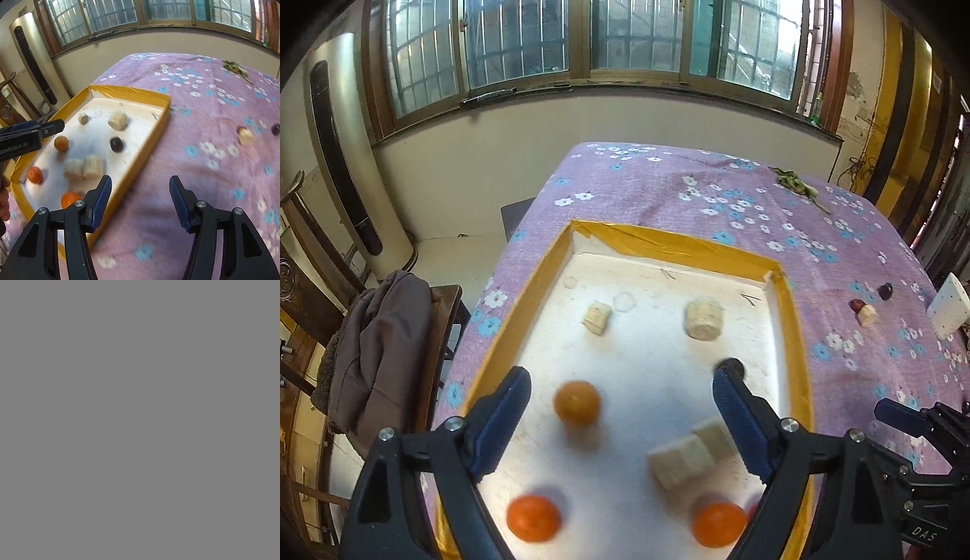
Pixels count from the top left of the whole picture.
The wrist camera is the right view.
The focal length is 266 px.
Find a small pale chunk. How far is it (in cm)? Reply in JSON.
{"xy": [597, 317], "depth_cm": 21.0}
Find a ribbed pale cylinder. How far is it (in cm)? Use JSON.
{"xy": [703, 319], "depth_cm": 20.7}
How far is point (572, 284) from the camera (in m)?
0.256
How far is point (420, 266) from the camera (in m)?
1.355
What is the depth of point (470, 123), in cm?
94.6
